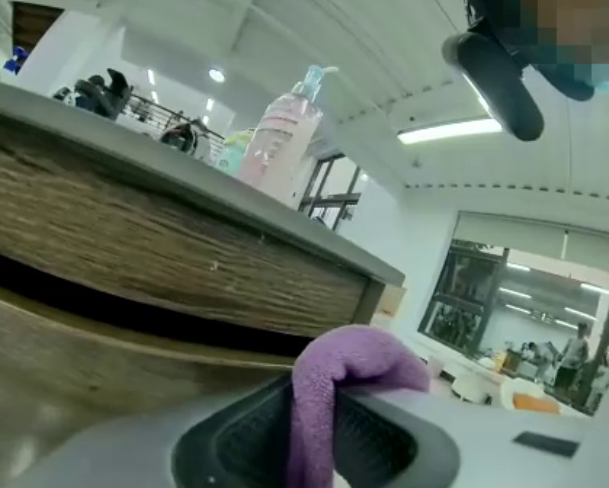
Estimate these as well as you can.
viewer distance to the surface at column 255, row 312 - 0.4 feet
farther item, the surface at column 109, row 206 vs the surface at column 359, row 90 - the surface at column 359, row 90
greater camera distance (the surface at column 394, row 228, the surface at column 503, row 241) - the surface at column 394, row 228
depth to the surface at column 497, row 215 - 9.1 feet
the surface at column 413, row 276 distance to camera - 11.3 feet
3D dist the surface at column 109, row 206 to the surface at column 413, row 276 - 12.9 feet
